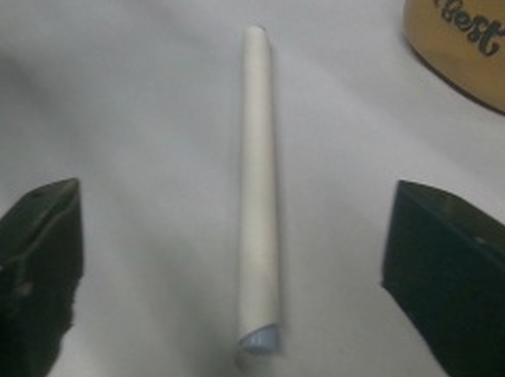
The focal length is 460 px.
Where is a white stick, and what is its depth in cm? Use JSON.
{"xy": [257, 187], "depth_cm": 16.3}
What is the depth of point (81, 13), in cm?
25.5
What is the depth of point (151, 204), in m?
0.177
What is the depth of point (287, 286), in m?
0.152
